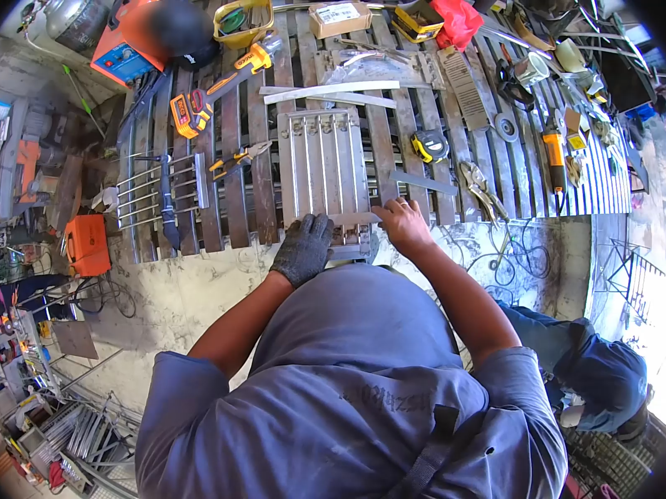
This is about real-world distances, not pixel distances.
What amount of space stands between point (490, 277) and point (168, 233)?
185.4cm

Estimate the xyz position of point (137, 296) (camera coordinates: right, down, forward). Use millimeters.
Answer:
(-1485, 355, 1506)

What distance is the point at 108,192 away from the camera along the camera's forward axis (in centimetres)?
116.6

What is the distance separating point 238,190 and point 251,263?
0.967 m

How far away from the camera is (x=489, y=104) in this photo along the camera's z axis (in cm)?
58.4

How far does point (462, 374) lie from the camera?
24.9cm

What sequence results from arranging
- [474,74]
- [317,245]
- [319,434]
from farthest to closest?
1. [474,74]
2. [317,245]
3. [319,434]

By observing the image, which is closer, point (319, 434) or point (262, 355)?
point (319, 434)

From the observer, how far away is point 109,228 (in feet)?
5.069

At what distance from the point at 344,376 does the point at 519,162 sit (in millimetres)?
797

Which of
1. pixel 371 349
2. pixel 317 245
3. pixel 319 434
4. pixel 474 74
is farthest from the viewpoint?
pixel 474 74

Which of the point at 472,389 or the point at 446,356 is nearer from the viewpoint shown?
the point at 472,389

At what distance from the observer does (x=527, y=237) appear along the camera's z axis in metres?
1.551

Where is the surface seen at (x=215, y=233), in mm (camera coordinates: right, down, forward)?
(-299, -41, 608)

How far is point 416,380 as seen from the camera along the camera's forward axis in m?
0.248

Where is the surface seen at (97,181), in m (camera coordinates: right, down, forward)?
(-1.837, -0.556, 1.315)

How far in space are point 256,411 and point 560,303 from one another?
249.7cm

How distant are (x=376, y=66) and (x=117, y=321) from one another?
8.028 feet

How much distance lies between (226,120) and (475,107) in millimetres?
693

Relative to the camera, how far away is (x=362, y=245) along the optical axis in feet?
2.022

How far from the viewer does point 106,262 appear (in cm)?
134.3

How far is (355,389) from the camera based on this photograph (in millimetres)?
244

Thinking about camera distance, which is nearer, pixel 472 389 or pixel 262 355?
pixel 472 389
